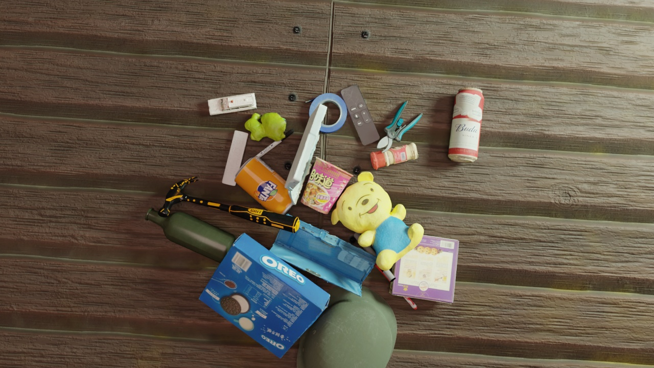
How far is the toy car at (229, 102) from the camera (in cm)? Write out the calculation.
Endpoints: (208, 107), (256, 100)
Real size ≈ 11.4 cm
Apparent size = √((256 - 208)² + (107 - 100)²) = 49 px
Focal length ≈ 470 px
Depth = focal length × real size / apparent size = 470 × 11.4 / 49 = 109.3 cm
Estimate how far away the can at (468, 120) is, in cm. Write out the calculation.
Endpoints: (470, 87), (461, 162)
Real size ≈ 17.8 cm
Apparent size = √((470 - 461)² + (162 - 87)²) = 76 px
Depth = focal length × real size / apparent size = 470 × 17.8 / 76 = 110.1 cm
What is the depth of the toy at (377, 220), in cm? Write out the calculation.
Endpoints: (344, 189), (408, 252)
Real size ≈ 20.3 cm
Apparent size = √((408 - 344)² + (252 - 189)²) = 90 px
Depth = focal length × real size / apparent size = 470 × 20.3 / 90 = 106.0 cm
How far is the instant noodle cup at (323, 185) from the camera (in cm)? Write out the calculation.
Endpoints: (335, 165), (313, 209)
Real size ≈ 11.3 cm
Apparent size = √((335 - 313)² + (209 - 165)²) = 49 px
Depth = focal length × real size / apparent size = 470 × 11.3 / 49 = 108.4 cm
